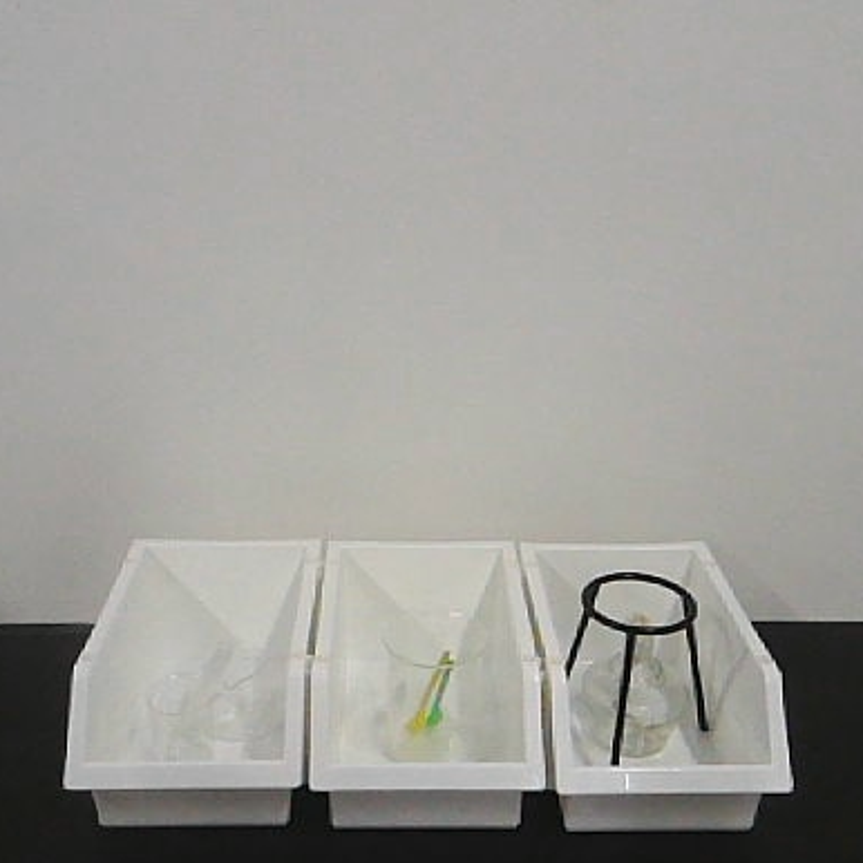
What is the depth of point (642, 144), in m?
0.834
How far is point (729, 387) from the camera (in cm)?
91.1
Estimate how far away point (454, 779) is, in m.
0.721
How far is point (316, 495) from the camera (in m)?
0.954
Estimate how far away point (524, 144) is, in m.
0.834
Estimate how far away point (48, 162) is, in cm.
84.1
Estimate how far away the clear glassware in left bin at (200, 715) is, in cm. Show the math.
Edges: (146, 715), (255, 715)
Actual size ≈ 8.4 cm
Size in the image = 255 - 146 = 109 px
Focal length ≈ 1100 px
Depth = focal length · actual size / size in the image = 1100 · 8.4 / 109 = 84.8 cm
